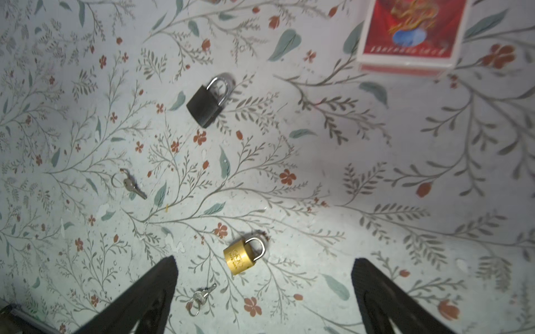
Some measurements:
(1) After a left-right mirror of this image, would the silver key at (129, 183) sit in the right or left half?
Solution: Right.
(2) Told to pick the object farther left in the photo, which should the robot choose: the silver key at (129, 183) or the brass padlock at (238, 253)?
Solution: The silver key.
